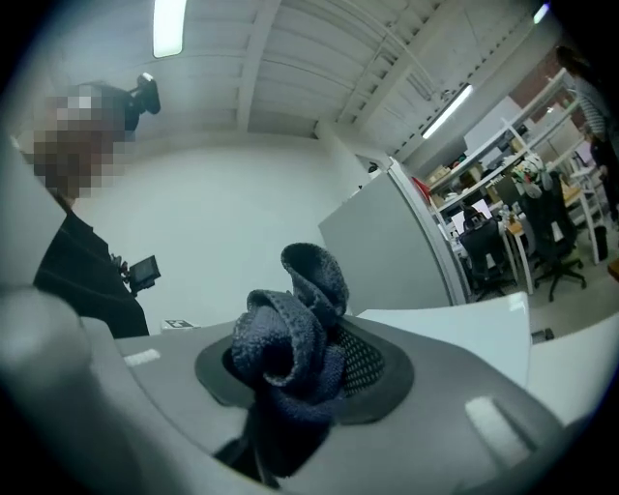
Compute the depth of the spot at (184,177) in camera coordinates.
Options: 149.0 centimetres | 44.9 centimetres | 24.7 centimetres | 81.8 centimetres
81.8 centimetres
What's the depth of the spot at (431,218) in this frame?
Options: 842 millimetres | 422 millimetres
422 millimetres
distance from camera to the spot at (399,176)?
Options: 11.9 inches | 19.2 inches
19.2 inches
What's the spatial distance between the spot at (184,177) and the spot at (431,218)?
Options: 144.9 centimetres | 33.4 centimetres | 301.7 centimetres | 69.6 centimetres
144.9 centimetres
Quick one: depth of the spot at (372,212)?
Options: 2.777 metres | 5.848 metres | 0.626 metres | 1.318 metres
0.626 metres
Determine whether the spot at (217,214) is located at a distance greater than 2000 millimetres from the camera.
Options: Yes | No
No
